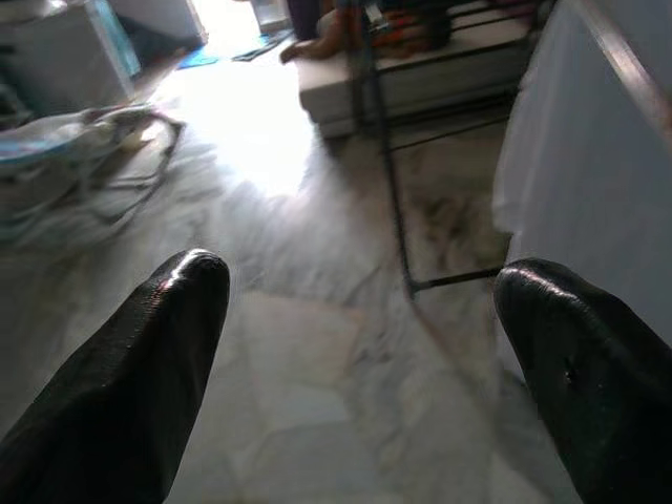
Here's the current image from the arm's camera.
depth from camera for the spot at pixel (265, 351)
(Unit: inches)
36.0 inches.
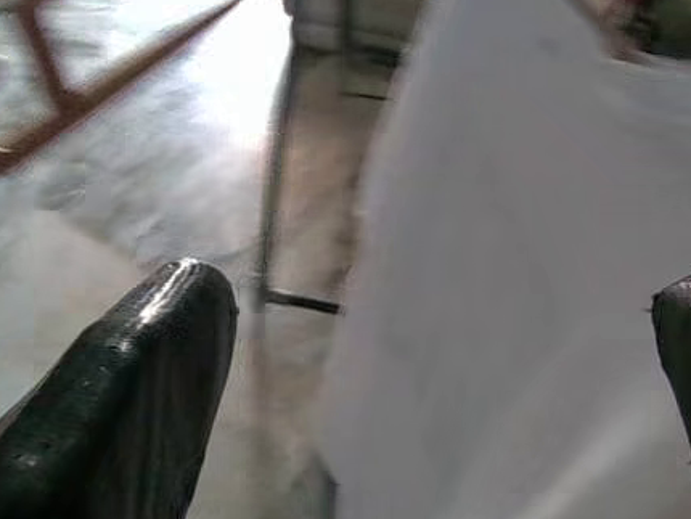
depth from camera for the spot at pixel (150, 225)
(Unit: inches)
40.6 inches.
